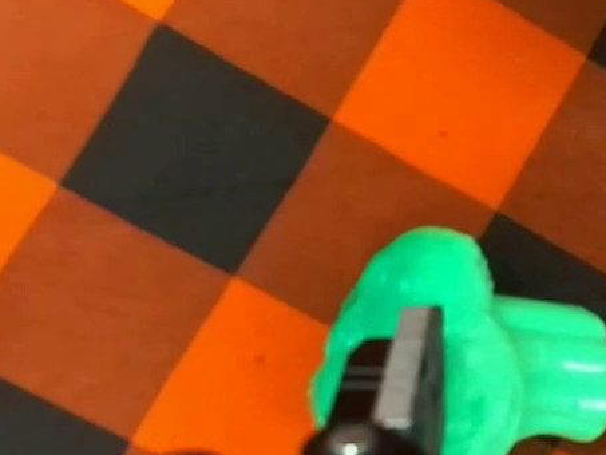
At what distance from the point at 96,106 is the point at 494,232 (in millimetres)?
91

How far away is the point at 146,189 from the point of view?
0.747ft

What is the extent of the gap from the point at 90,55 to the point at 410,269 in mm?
87

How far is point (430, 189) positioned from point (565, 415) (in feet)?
0.197

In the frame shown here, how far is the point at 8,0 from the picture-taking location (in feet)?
0.746

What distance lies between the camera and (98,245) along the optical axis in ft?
0.752

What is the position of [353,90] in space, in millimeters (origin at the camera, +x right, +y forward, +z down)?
(12, 223, -31)

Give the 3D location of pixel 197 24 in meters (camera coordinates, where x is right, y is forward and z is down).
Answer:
(-0.022, 0.225, -0.044)

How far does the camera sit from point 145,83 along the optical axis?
22.6cm

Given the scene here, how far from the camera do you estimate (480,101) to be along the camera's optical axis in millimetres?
222

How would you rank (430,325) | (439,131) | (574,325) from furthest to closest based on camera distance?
(439,131), (574,325), (430,325)

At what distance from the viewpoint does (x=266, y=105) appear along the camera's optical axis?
22.5cm

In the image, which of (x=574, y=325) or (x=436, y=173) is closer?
(x=574, y=325)

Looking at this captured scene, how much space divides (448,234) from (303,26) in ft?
0.202

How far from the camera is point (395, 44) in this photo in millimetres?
222

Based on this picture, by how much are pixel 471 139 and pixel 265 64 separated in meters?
0.048

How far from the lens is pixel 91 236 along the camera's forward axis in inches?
9.02

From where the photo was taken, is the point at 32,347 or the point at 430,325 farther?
the point at 32,347

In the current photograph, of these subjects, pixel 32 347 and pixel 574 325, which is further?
pixel 32 347

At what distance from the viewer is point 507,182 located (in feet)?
0.730

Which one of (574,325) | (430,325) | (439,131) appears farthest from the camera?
(439,131)

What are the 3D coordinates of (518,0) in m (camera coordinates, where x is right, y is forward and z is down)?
(0.049, 0.220, -0.052)

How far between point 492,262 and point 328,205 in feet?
0.130
